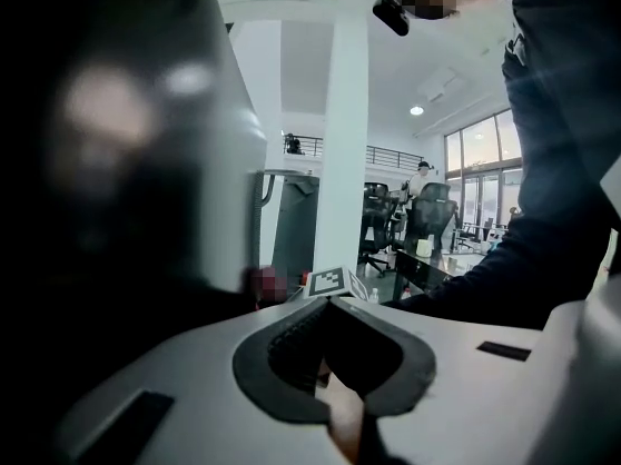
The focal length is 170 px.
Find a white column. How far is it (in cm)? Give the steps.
Location: (344, 146)
Edges: (322, 141), (366, 145)
Size in the image = √((366 - 322)² + (145 - 141)²) = 44 px
Real size ≈ 22.8 cm
Distance from the camera = focal length × real size / size in the image = 170 × 22.8 / 44 = 88.1 cm
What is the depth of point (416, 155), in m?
7.127
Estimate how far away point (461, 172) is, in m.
5.513
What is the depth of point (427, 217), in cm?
155.7
